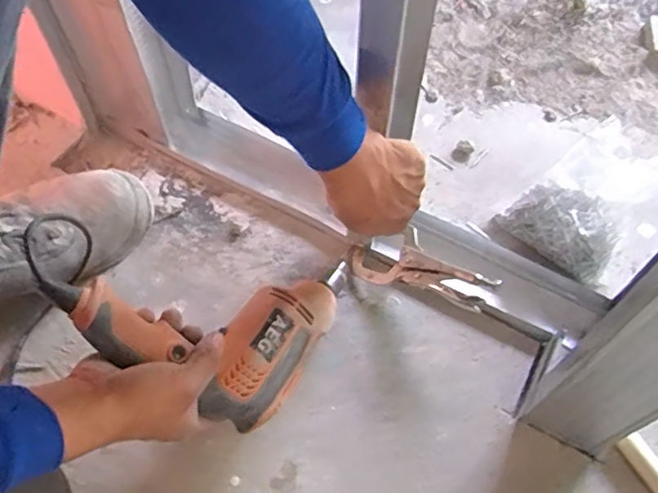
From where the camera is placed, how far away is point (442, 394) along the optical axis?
574mm

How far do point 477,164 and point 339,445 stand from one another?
381 mm

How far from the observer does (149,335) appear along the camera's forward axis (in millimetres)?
465

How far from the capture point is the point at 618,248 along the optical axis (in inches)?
25.65

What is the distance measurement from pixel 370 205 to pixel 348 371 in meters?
0.196

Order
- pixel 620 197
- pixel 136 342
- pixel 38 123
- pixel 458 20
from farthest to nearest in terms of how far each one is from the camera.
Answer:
pixel 458 20, pixel 38 123, pixel 620 197, pixel 136 342

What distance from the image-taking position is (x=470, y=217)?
26.77 inches

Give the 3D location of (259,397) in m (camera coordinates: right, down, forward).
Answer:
(-0.060, 0.129, 0.493)

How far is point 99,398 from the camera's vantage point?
406 millimetres

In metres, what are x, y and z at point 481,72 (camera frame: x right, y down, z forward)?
(0.211, -0.241, 0.798)

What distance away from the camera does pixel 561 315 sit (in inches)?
24.92

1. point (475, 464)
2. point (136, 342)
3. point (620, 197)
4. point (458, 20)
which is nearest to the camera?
point (136, 342)

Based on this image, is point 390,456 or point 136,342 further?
point 390,456

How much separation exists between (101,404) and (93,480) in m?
0.175

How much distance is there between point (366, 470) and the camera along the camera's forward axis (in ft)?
1.759

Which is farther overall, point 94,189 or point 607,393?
point 94,189

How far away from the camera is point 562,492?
530 mm

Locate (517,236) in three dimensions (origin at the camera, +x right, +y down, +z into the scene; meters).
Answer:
(0.216, -0.012, 0.659)

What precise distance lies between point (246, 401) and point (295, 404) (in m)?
0.091

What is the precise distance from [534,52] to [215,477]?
2.233 ft

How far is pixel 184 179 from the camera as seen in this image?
2.309ft

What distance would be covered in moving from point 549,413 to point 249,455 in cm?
28.4

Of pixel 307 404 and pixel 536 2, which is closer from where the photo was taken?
pixel 307 404
